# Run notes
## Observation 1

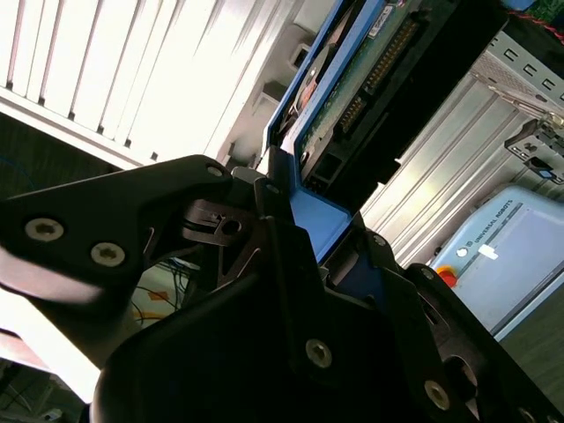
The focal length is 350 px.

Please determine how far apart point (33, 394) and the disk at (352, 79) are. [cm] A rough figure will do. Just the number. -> 270
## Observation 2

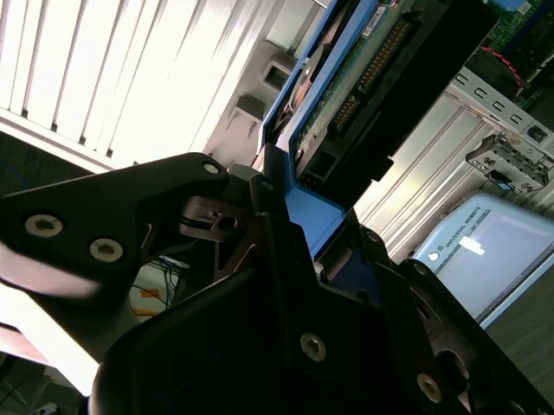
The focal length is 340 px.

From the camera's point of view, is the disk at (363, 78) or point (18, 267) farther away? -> disk at (363, 78)
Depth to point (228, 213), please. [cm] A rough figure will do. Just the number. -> 11
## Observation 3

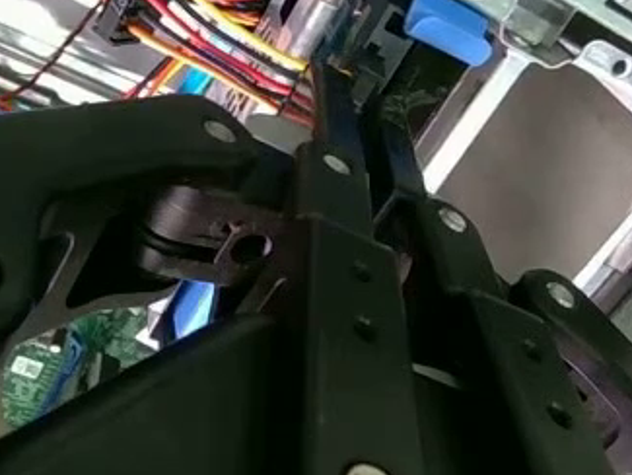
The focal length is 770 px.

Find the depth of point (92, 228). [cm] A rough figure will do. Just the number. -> 10
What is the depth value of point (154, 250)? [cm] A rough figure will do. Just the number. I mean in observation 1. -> 10
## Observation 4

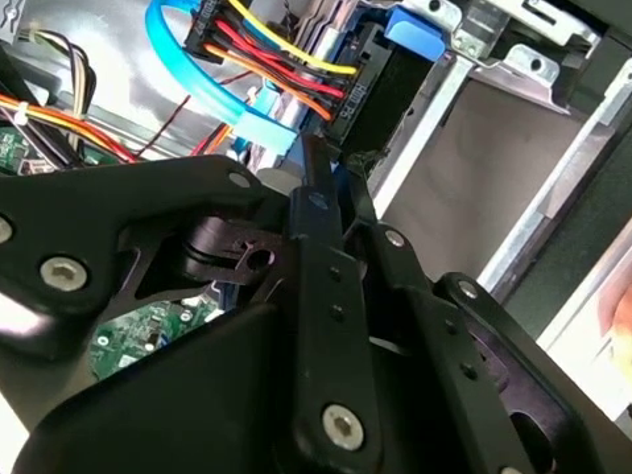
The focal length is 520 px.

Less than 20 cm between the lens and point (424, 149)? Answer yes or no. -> No
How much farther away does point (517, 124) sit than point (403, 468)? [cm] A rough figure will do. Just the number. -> 15
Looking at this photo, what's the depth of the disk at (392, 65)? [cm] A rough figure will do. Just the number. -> 15
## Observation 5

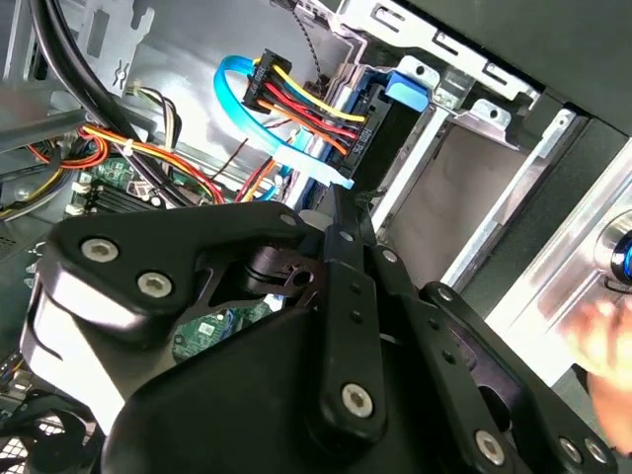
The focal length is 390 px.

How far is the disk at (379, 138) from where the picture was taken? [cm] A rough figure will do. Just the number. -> 17
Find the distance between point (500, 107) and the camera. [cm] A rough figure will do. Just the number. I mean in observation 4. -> 24
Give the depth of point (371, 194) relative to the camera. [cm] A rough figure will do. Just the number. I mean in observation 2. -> 53
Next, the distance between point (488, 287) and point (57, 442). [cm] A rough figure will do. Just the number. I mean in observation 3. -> 7
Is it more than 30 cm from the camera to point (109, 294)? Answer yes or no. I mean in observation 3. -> No
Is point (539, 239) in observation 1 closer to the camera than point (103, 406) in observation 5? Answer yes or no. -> No
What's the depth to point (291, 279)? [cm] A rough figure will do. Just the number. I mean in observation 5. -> 12
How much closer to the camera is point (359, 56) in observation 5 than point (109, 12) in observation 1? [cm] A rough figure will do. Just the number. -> 22
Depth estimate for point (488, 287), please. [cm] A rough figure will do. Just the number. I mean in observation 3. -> 11
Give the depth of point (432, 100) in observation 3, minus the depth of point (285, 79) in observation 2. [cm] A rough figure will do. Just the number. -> -26
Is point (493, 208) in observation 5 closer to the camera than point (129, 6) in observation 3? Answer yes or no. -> No
